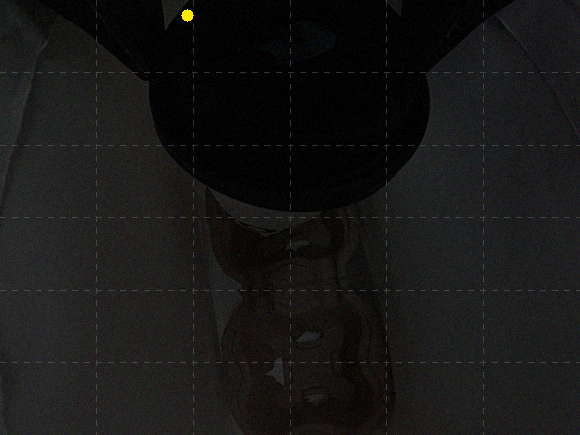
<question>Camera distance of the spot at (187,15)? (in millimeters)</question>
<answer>74 millimeters</answer>
